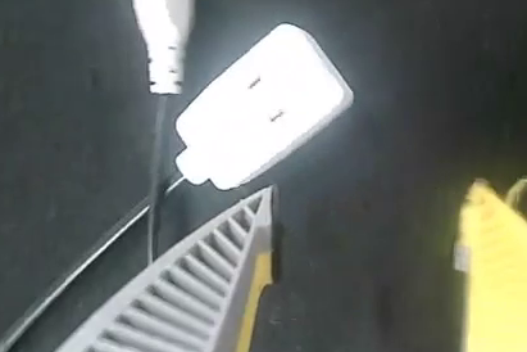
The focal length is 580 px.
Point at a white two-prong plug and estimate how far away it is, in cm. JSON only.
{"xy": [162, 4], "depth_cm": 18.3}
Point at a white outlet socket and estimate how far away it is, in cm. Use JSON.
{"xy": [264, 105], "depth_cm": 17.2}
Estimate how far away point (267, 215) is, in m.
0.12
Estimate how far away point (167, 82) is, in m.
0.19
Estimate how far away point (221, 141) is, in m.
0.18
